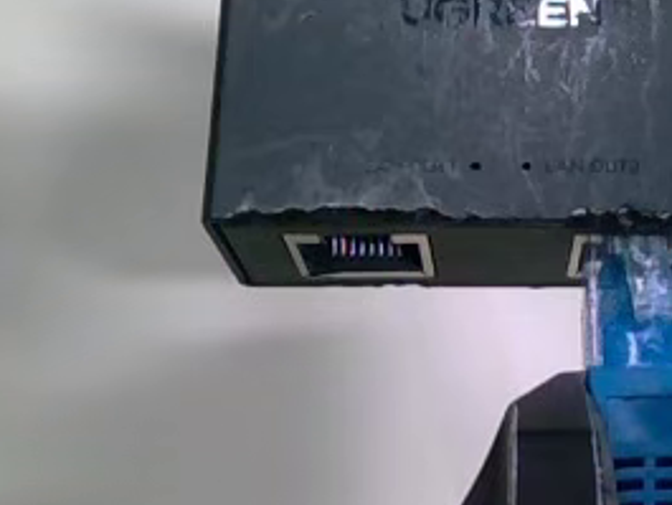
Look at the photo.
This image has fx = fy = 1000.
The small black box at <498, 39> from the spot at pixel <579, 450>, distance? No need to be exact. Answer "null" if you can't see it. approximately 0.04 meters
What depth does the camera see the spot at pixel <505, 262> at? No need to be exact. approximately 0.10 meters
